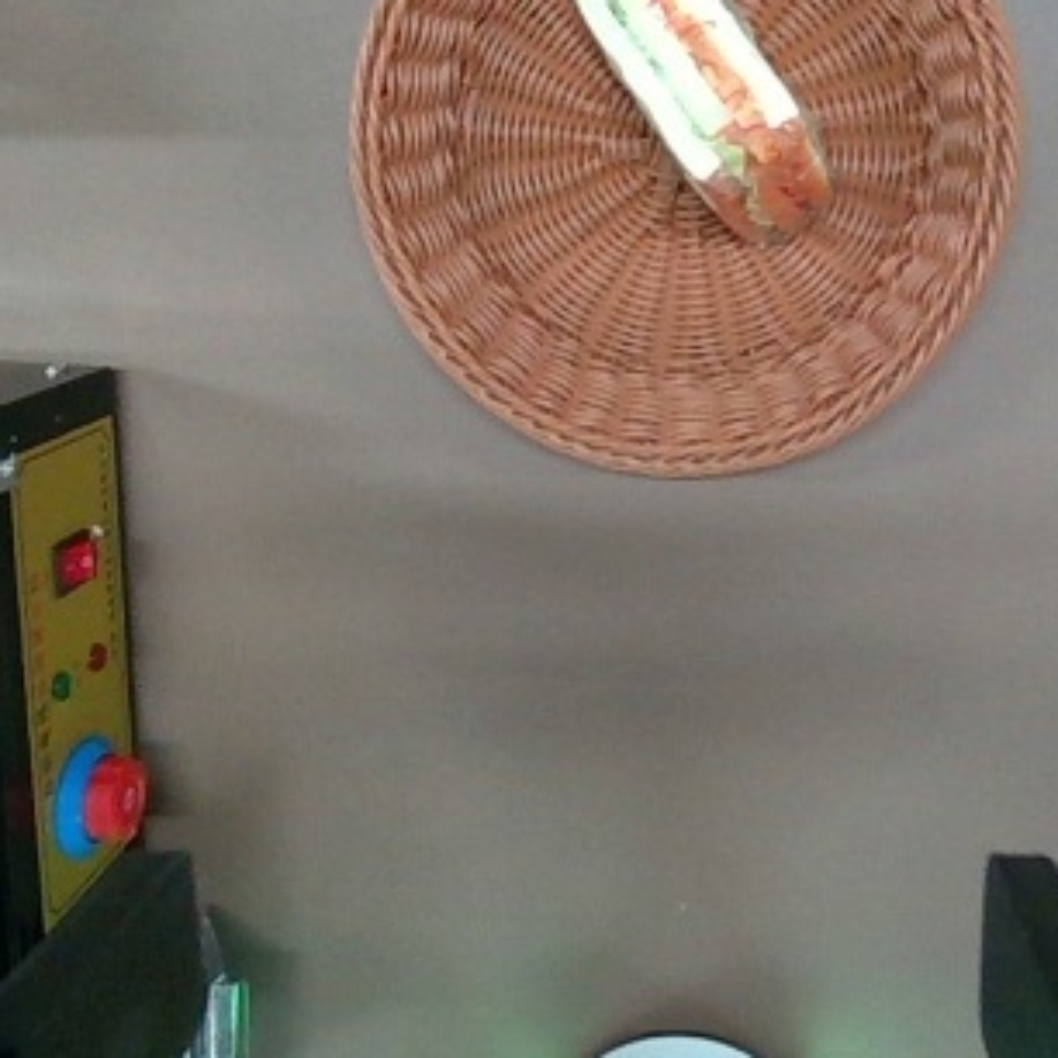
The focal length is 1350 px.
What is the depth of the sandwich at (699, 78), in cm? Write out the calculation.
Actual size ≈ 5.3 cm
Edges: (643, 117), (755, 41)
Size in the image = √((755 - 643)² + (117 - 41)²) = 135 px
Depth = focal length · actual size / size in the image = 1350 · 5.3 / 135 = 53.0 cm
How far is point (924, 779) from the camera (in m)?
0.706
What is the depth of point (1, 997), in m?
0.116
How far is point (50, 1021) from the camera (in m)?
0.116
